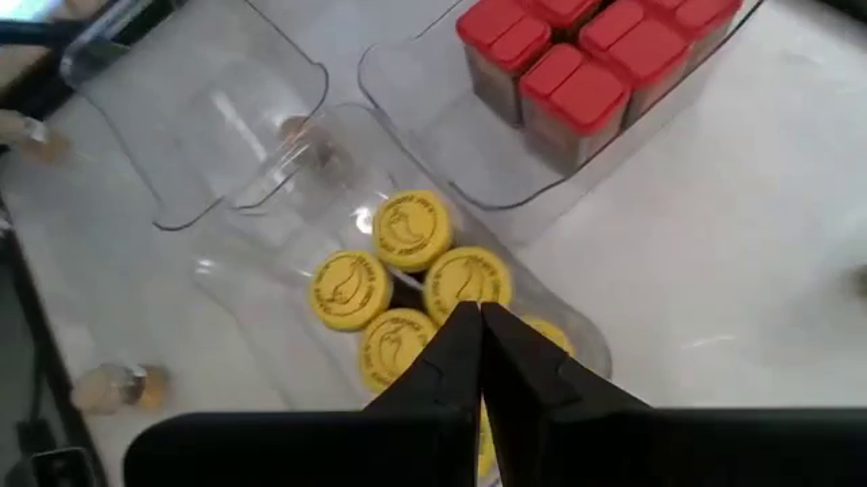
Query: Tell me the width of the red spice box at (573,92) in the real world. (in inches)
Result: 2.9 in
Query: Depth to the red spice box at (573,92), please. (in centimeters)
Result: 29.3 cm
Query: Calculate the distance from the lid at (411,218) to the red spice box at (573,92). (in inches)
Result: 5.5 in
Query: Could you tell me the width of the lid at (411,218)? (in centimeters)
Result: 4.9 cm
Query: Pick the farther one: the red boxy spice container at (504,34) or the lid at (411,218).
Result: the red boxy spice container
